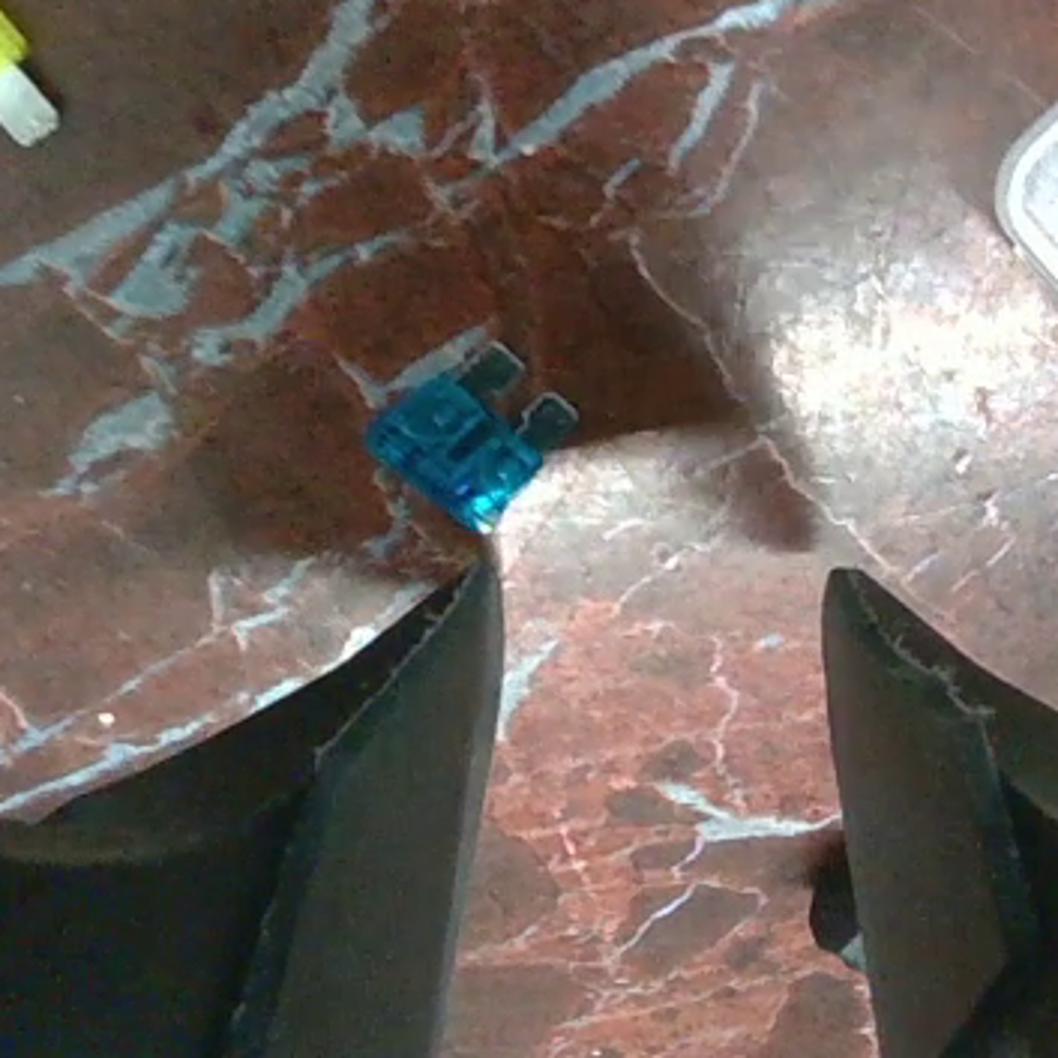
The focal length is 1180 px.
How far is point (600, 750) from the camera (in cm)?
17.0
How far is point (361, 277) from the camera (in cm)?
12.5
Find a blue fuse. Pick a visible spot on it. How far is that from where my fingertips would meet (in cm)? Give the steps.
Where the fingertips would meet: at (617, 580), depth ≈ 15.0 cm
Blue fuse: at (445, 436), depth ≈ 13.4 cm
Forward = object depth - fingertip depth = 13.4 - 15.0 = -1.6 cm
Right of the fingertips ≈ -1.9 cm
Down from the fingertips ≈ -1.8 cm
Distance = √(forward² + right² + down²) = √((-1.6)² + (-1.9)² + (-1.8)²) = 3.1 cm
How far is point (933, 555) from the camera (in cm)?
16.1
